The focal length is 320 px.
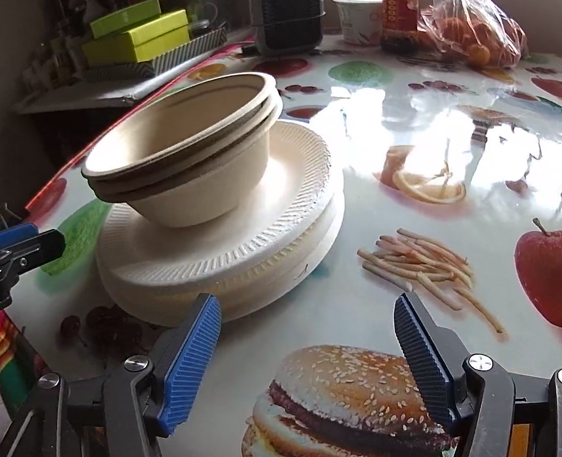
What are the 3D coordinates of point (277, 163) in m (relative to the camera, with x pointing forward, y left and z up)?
(0.223, 0.003, 0.045)

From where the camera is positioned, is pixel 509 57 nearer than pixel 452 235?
No

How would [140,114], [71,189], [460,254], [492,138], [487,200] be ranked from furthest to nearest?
1. [71,189]
2. [492,138]
3. [140,114]
4. [487,200]
5. [460,254]

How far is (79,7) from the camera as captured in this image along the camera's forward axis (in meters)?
0.722

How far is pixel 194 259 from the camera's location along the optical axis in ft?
0.554

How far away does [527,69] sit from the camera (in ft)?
1.269

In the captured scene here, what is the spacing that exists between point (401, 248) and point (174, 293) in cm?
12.8

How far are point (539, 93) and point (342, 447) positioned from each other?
48.2cm

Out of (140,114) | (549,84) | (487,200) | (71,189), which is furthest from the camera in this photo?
(549,84)

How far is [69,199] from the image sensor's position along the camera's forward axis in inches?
11.04

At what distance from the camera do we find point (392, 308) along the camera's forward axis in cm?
15.6

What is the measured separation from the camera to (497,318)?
0.138 m

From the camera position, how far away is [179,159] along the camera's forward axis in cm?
13.7

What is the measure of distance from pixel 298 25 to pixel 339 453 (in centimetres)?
52.5

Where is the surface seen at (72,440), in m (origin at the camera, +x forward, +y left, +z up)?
(0.056, 0.054, -0.054)

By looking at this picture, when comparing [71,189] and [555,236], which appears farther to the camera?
[71,189]

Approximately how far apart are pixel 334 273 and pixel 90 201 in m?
0.236

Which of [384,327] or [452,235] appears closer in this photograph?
[384,327]

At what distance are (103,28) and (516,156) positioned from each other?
692mm

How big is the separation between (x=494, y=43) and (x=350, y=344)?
0.489 metres

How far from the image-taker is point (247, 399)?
135mm

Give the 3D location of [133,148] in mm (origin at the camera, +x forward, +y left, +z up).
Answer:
(213, 108, 56)

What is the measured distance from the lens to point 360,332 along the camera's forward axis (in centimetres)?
15.1
